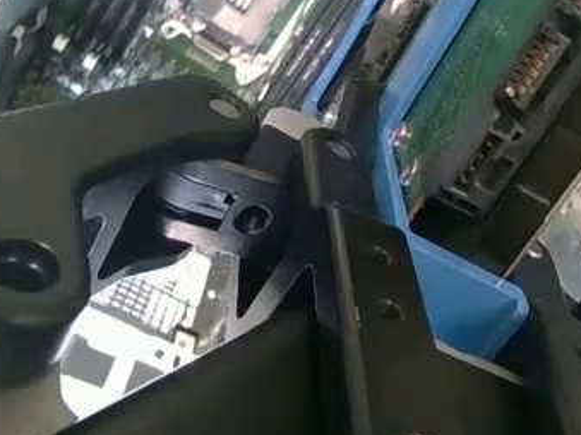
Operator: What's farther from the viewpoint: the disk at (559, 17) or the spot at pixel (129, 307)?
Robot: The more distant is the spot at pixel (129, 307).
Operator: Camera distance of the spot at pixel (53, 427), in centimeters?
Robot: 7.0 cm or so.
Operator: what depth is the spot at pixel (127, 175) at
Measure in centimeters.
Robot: Maybe 9.3 cm.
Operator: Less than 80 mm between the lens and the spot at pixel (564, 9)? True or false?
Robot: false
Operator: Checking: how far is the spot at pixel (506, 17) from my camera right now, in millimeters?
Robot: It's roughly 116 mm from the lens.
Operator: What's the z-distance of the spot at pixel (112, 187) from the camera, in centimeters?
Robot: 9.3 cm.
